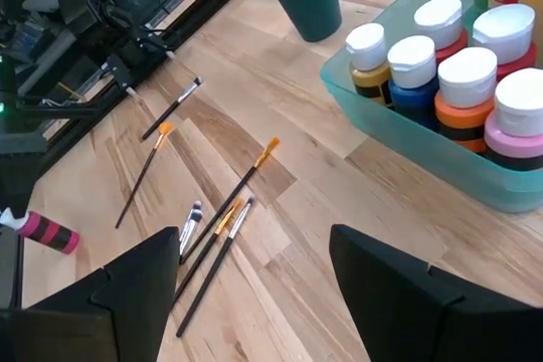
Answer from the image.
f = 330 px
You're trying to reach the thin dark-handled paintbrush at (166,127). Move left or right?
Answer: left
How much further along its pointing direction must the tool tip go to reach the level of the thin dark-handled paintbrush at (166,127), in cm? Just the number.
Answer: 41.2
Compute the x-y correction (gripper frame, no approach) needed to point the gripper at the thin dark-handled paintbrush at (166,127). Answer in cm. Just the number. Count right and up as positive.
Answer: (-11.0, -4.6)
